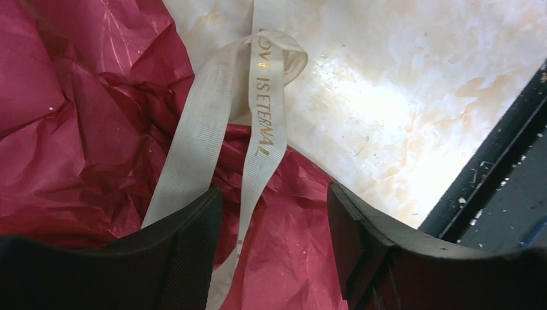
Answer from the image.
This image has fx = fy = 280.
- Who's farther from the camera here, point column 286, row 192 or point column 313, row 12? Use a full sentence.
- Looking at point column 286, row 192 and point column 313, row 12, the one further back is point column 313, row 12.
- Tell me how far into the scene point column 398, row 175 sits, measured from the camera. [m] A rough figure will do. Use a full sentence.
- Measured from the camera, point column 398, row 175 is 0.25 meters away.
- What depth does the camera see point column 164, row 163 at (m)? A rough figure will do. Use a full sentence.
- In camera coordinates, point column 164, row 163 has a depth of 0.14 meters.
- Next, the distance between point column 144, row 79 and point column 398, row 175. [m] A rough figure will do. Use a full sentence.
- Between point column 144, row 79 and point column 398, row 175, the distance is 0.21 meters.
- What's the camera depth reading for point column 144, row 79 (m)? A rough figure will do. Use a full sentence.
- Point column 144, row 79 appears at a camera distance of 0.16 meters.
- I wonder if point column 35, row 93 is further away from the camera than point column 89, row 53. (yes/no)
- No.
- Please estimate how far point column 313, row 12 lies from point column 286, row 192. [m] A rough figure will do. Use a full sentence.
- The distance of point column 313, row 12 from point column 286, row 192 is about 0.14 meters.
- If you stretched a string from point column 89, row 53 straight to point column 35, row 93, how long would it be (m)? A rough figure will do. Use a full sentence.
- A string stretched from point column 89, row 53 to point column 35, row 93 would measure 0.06 meters.
